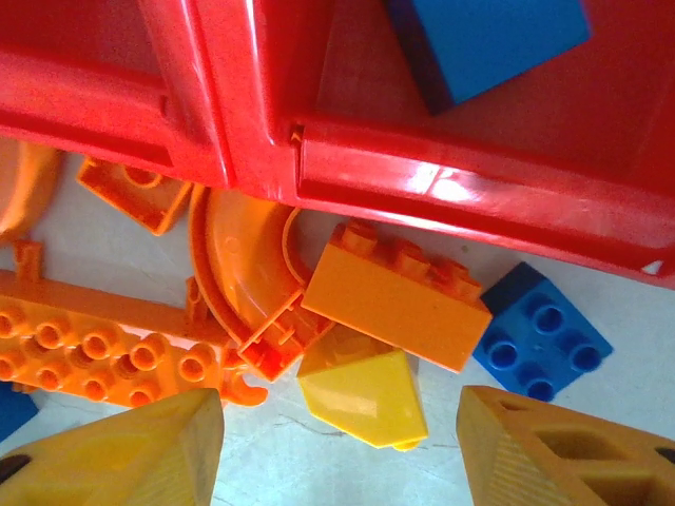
Q1. Tap the yellow sloped plastic brick at (364,385) on its side nearest the blue plastic brick at (485,37). Does it scoot left or right as the camera sees it?
A1. left

Q2. Which way could the blue plastic brick at (485,37) slide in the image and risk hitting the yellow sloped plastic brick at (364,385), right or left?
A2. left

